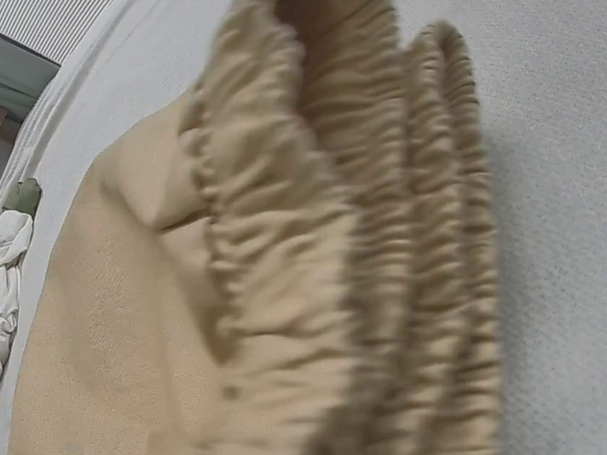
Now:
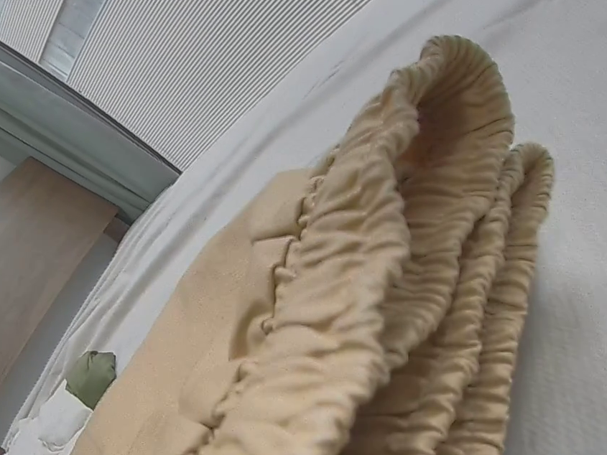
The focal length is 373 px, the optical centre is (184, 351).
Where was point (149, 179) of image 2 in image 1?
[33, 77]
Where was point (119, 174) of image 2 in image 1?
[4, 77]
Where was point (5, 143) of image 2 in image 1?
out of view
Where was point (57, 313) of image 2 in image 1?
out of view
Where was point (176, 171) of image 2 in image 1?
[55, 65]
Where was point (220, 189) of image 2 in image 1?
[95, 49]
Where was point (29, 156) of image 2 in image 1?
out of view
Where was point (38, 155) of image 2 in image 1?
out of view
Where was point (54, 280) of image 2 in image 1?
out of view
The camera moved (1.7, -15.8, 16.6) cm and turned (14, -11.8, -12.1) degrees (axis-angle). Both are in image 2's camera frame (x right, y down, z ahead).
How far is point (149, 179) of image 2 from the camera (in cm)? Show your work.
In image 1: (33, 77)
Lens distortion: too large to triangulate
Estimated depth ≈ 115.6 cm
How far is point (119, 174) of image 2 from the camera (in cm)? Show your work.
In image 1: (4, 77)
Lens distortion: too large to triangulate
Estimated depth ≈ 115.6 cm
